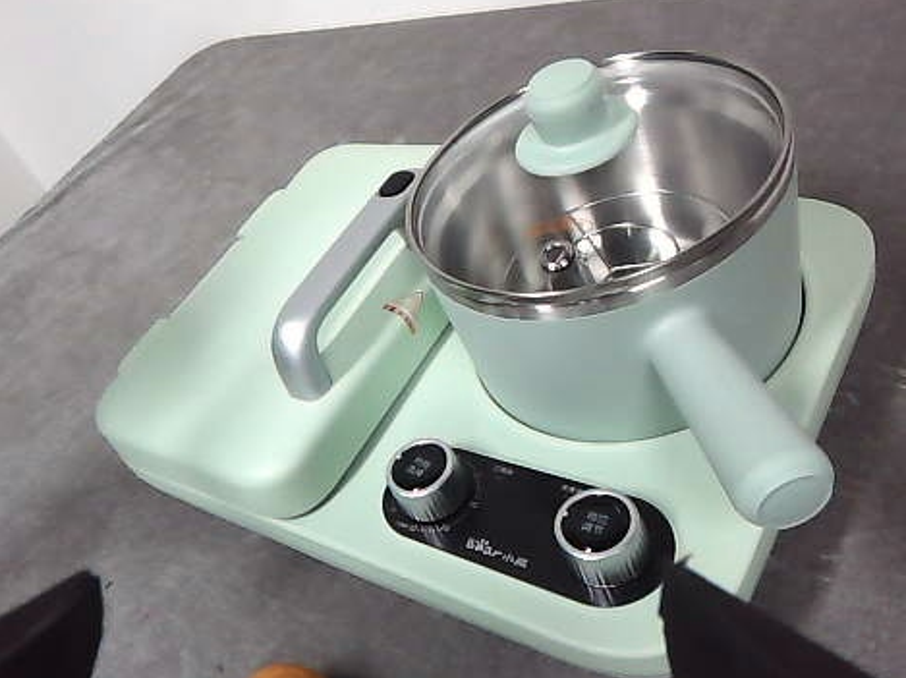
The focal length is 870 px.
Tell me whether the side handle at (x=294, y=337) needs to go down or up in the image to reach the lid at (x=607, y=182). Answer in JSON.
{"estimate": "up"}
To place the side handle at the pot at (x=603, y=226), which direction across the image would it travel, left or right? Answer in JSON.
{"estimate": "right"}
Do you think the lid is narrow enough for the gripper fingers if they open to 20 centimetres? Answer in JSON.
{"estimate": true}
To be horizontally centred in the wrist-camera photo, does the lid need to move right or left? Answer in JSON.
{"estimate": "left"}
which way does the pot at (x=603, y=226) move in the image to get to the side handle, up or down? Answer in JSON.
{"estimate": "down"}
